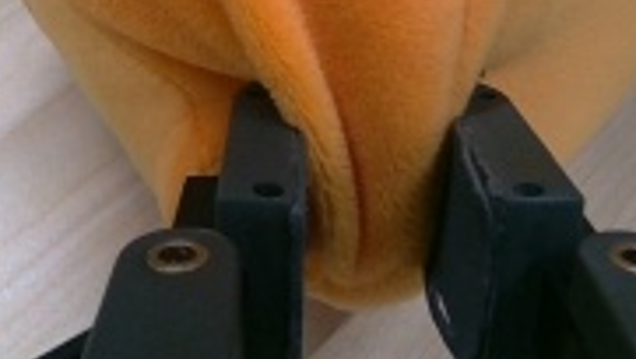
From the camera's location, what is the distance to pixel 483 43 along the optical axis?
8.1 centimetres

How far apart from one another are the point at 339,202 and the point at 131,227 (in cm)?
7.4

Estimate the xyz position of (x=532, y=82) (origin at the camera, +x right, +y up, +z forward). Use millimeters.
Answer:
(28, 13, 99)

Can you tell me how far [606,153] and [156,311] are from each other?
141 mm

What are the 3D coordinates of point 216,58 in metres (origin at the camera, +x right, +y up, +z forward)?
(-0.012, 0.014, 0.087)

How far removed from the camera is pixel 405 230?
0.09 m

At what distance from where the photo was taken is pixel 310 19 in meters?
0.08

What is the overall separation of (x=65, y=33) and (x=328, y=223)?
0.04 meters

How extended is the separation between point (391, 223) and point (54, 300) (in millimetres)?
77

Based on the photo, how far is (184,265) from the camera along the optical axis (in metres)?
0.07

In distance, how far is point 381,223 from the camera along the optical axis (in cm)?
8.9

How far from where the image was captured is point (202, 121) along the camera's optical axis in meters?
0.10

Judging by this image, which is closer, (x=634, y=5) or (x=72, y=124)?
(x=634, y=5)

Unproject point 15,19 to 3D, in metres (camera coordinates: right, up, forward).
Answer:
(-0.070, 0.037, 0.170)

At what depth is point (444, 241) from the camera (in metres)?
0.09

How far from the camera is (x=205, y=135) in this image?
0.10 m

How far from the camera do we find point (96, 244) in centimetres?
14.5

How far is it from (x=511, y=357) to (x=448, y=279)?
0.038ft
